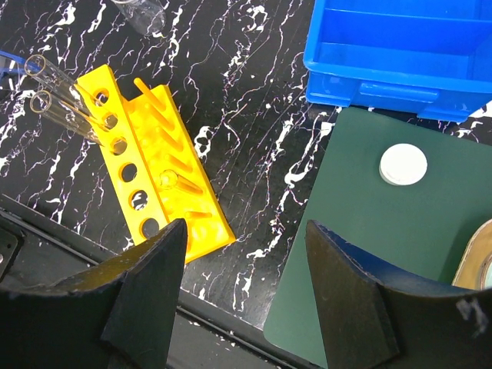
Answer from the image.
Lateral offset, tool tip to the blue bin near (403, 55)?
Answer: Right: 197 mm
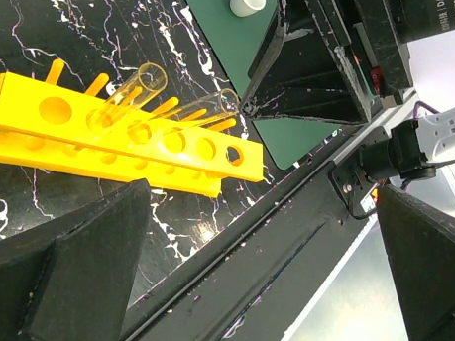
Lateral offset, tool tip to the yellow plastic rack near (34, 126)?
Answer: Left: 162 mm
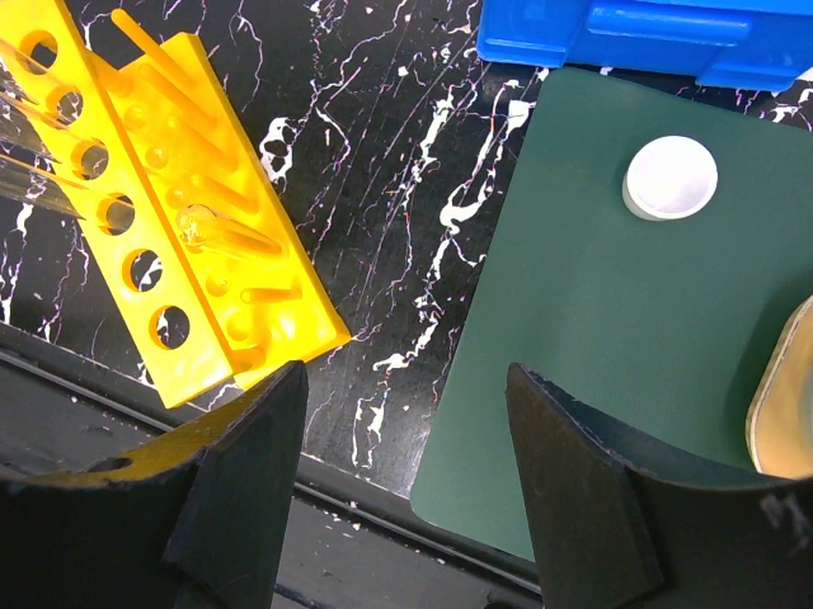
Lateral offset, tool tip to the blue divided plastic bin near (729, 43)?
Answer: Right: 160 mm
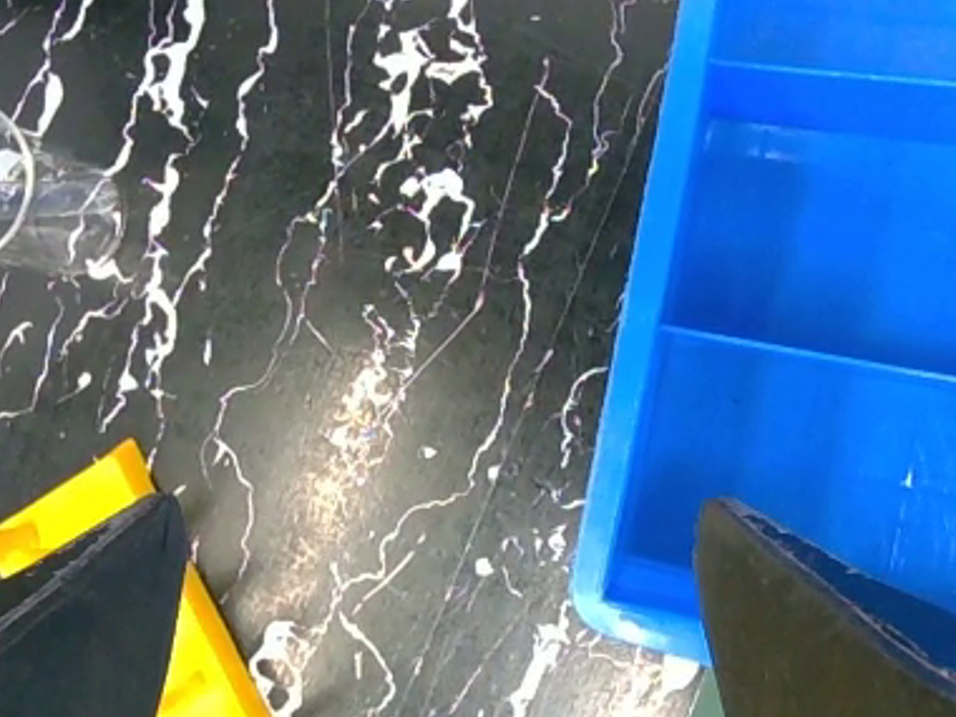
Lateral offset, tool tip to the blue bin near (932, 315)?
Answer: Right: 169 mm
